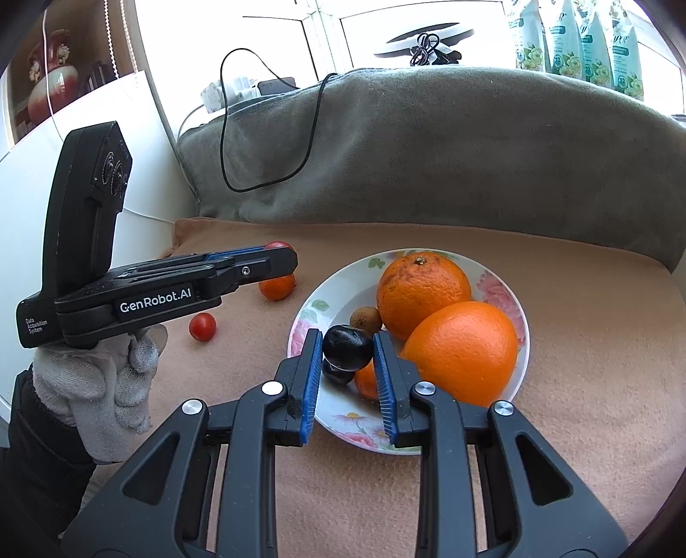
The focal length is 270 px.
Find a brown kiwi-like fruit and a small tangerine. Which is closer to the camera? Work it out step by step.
Brown kiwi-like fruit: pixel (365, 318), depth ≈ 20.4 cm
Small tangerine: pixel (365, 380), depth ≈ 15.6 cm
Depths: 15.6 < 20.4
Answer: small tangerine
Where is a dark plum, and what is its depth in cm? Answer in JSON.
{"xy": [347, 346], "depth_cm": 11.6}
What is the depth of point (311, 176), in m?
0.298
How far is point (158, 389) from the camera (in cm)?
21.3
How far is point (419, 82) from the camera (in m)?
0.189
